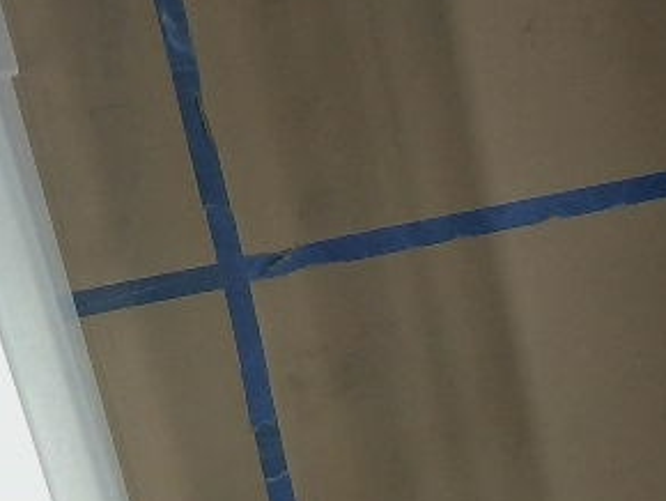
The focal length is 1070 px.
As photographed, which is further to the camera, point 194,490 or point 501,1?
point 194,490

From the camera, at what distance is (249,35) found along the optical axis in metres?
0.385

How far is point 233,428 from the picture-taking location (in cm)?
41.1

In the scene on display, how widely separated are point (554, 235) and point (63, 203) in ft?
0.599

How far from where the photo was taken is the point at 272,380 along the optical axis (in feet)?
1.341

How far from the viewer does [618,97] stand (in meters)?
0.395

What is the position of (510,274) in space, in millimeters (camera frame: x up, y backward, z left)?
(-9, -405, -67)

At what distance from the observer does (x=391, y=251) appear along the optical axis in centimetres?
40.1

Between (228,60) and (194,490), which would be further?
(194,490)

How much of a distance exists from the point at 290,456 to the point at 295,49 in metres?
0.155

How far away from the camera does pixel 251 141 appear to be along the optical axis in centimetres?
39.2

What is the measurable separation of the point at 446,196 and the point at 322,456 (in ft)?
0.367

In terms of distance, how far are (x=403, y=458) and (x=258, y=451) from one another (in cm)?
5.7

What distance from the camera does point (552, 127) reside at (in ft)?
1.298

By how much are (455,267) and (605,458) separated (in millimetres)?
99

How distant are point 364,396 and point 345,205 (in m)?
0.075

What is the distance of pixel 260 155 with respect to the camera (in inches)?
15.47

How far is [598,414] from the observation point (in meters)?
0.417

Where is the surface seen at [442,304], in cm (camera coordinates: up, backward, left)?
(-2.1, -40.6, -4.1)

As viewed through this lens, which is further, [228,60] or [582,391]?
[582,391]

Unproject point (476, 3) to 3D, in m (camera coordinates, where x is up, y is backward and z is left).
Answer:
(0.088, -0.386, -0.051)
